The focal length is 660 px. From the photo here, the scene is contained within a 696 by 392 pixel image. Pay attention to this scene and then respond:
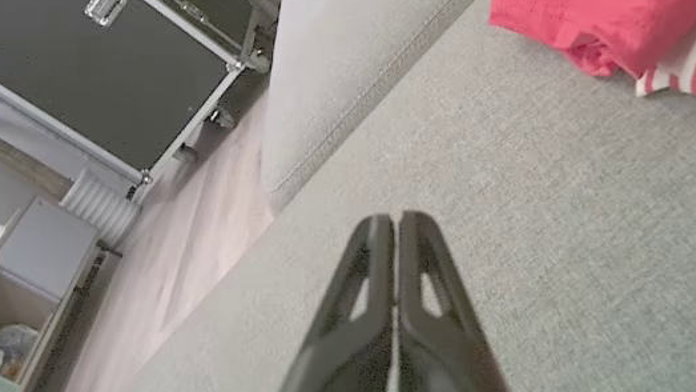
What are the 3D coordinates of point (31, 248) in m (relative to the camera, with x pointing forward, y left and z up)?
(2.854, 1.327, -0.221)

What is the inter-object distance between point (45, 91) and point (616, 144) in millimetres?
2865

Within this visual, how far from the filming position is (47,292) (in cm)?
277.5

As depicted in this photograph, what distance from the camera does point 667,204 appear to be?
19.0 cm

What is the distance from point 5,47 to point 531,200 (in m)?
2.83

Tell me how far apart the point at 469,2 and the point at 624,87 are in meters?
0.39

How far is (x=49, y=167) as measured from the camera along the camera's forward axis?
140.25 inches

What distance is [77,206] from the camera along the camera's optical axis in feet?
10.96

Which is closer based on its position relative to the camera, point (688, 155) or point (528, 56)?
point (688, 155)

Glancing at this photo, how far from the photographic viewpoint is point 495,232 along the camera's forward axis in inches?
9.62

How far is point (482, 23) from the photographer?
1.268ft

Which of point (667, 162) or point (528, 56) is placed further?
point (528, 56)

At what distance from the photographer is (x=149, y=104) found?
2788 millimetres

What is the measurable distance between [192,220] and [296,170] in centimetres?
185.1

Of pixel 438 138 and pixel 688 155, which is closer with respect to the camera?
pixel 688 155

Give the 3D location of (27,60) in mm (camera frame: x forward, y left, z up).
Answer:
(2667, 1264, 536)

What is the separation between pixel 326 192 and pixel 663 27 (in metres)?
0.25

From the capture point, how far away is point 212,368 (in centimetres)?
38.9

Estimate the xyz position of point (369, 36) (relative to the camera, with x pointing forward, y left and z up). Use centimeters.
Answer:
(66.8, -2.3, 16.2)

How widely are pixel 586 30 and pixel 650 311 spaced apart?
0.10 meters

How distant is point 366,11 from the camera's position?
698mm
